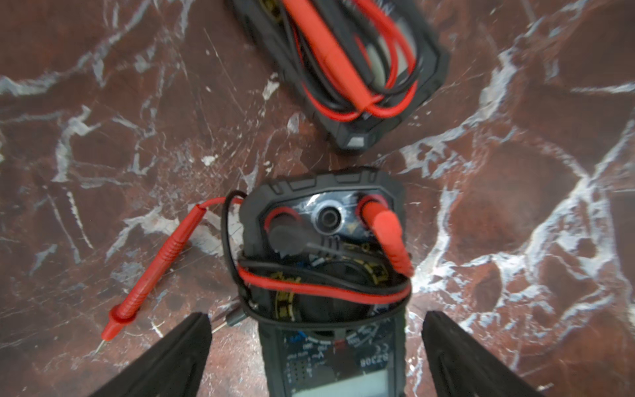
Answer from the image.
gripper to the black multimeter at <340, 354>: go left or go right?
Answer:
right
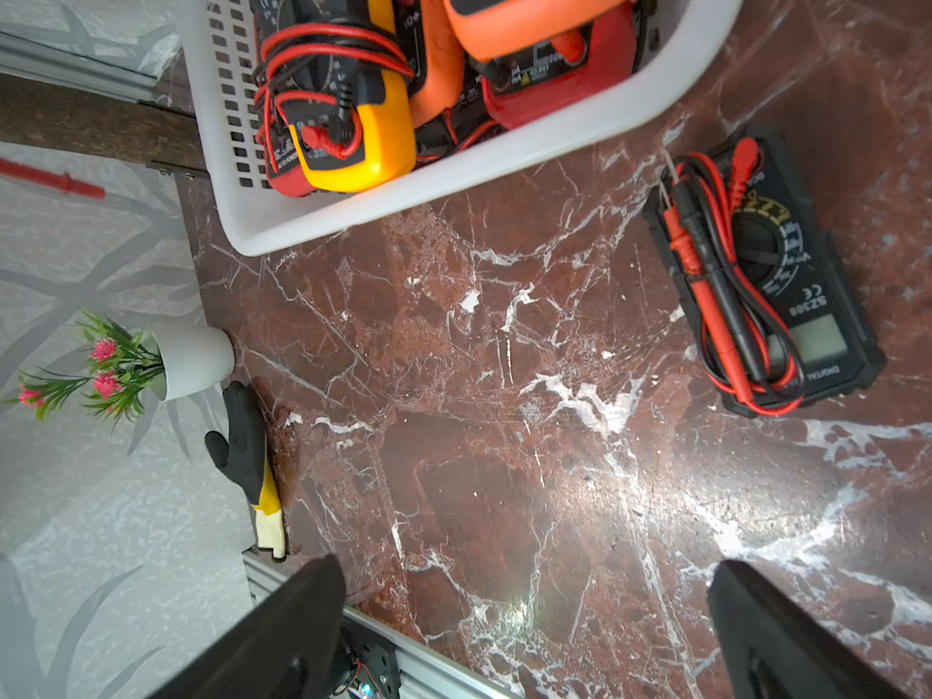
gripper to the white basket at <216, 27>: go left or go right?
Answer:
left
